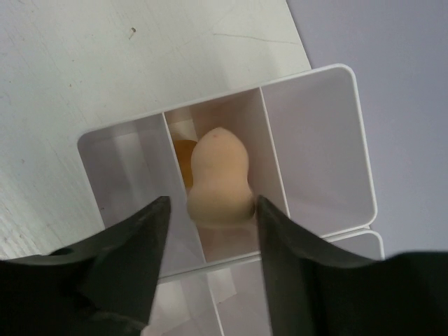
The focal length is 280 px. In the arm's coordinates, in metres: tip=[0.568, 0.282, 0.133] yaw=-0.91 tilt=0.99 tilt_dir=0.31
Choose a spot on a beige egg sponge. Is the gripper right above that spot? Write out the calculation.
Beige egg sponge: pixel (218, 178)
Where the gripper would land: (212, 202)
Error right in the image ≈ 0.005 m
Error up in the image ≈ 0.013 m
Image right, in the arm's axes = (cos(yaw), sin(yaw)) = (cos(-0.91), sin(-0.91)) = (0.614, -0.790)
Image up, in the arm's axes = (-sin(yaw), cos(yaw)) = (0.790, 0.614)
Move = error right × image right + error up × image up = 0.005 × (0.614, -0.790) + 0.013 × (0.790, 0.614) = (0.013, 0.004) m
Target = tip + move = (0.568, 0.282) + (0.013, 0.004) = (0.581, 0.286) m
Distance to move = √(0.013² + 0.004²) = 0.014 m
Lined up (within 0.02 m)? 0.014 < 0.02, so yes
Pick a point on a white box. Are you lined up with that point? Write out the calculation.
White box: pixel (329, 78)
Where the gripper would land: (212, 202)
Error right in the image ≈ 0.062 m
Error up in the image ≈ 0.071 m
Image right, in the arm's axes = (cos(yaw), sin(yaw)) = (cos(-0.91), sin(-0.91)) = (0.614, -0.790)
Image up, in the arm's axes = (-sin(yaw), cos(yaw)) = (0.790, 0.614)
Move = error right × image right + error up × image up = 0.062 × (0.614, -0.790) + 0.071 × (0.790, 0.614) = (0.094, -0.005) m
Target = tip + move = (0.568, 0.282) + (0.094, -0.005) = (0.662, 0.277) m
Distance to move = √(0.094² + (-0.005)²) = 0.094 m
Lined up (within 0.02 m)? 0.094 ≥ 0.02, so no
